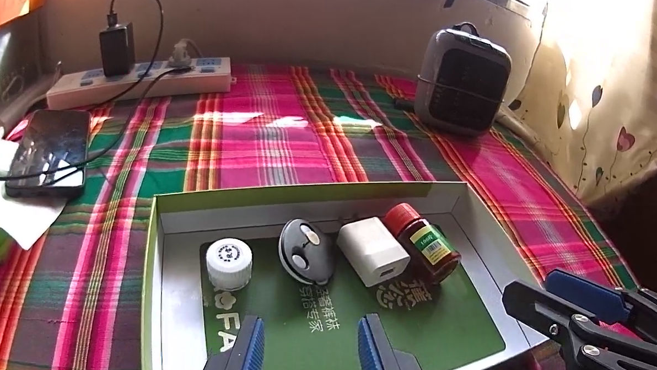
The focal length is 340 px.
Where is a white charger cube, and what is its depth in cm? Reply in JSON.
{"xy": [373, 251], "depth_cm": 20.7}
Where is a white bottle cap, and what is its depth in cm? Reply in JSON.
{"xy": [228, 263], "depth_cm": 18.7}
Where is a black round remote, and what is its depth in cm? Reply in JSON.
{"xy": [307, 252], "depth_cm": 20.2}
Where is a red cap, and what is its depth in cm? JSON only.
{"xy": [401, 217], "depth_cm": 22.3}
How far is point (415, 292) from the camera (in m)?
0.21
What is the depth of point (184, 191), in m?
0.25
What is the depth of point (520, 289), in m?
0.14
